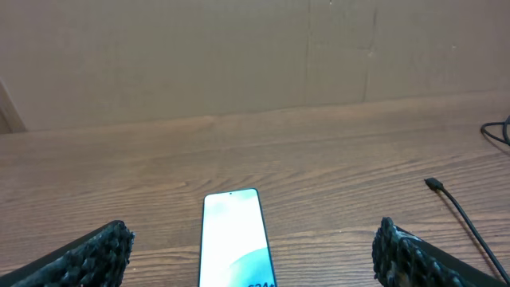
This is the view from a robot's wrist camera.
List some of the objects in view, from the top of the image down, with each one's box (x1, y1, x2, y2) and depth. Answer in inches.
- black cable: [425, 178, 510, 286], 13.8 in
- smartphone: [198, 189, 277, 287], 11.0 in

